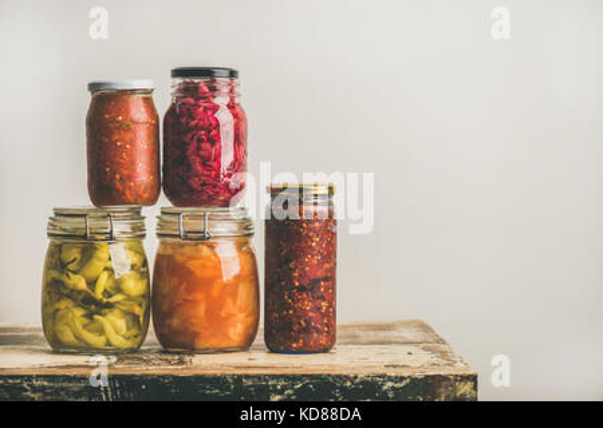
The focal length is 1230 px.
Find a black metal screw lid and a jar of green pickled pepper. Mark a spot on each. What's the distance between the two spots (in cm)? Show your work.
Black metal screw lid: pixel (204, 72), depth ≈ 126.1 cm
Jar of green pickled pepper: pixel (95, 280), depth ≈ 123.1 cm
Gap in the image plane ≈ 23.7 cm
Depth gap = 126.1 − 123.1 = 3.0 cm
Straight-line distance = √(gap in the image plane² + depth gap²) = √(23.7² + 3.0²) = 23.9 cm
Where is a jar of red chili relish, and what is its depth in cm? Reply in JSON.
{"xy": [300, 269], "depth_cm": 124.9}
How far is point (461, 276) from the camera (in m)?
1.544
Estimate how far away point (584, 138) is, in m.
1.532
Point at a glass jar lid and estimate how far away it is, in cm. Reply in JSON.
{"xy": [97, 222], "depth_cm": 124.7}
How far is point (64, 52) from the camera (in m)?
1.527
